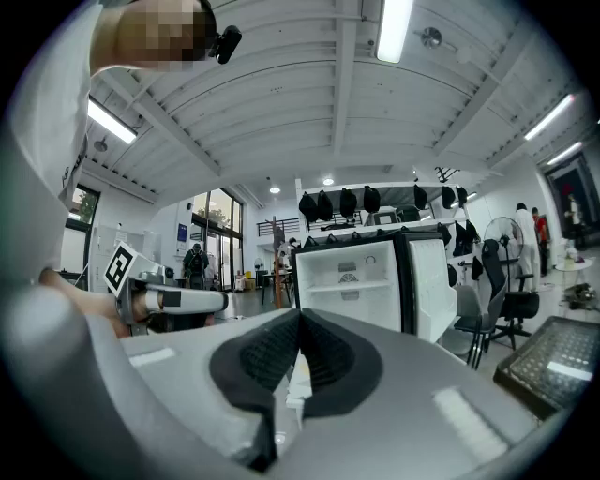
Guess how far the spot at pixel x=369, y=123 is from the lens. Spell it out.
One hundred forty-eight centimetres.
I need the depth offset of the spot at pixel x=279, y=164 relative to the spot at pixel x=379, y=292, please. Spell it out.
One hundred forty-three centimetres.
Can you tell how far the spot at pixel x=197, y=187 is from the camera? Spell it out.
Two hundred twenty-one centimetres.
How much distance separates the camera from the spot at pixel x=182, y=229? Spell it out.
Three hundred four centimetres.
